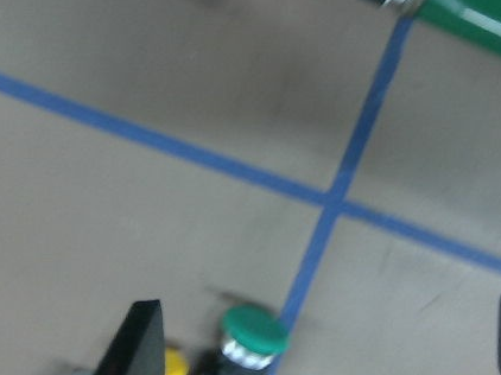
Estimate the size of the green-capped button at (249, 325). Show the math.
Physical size ≈ 3.6 cm
Edge pixels: (228, 311), (285, 349)
Apparent size = √((285 − 228)² + (349 − 311)²) = 69 px
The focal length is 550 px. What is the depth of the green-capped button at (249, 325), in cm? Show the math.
Distance = focal length × physical size / apparent size = 550 × 3.6 / 69 = 28.7 cm
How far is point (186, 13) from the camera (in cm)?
30.1
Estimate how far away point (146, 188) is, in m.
0.308
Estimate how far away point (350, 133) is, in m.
0.313
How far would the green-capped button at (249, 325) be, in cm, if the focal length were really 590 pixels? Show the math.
Distance = focal length × physical size / apparent size = 590 × 3.6 / 69 = 30.8 cm
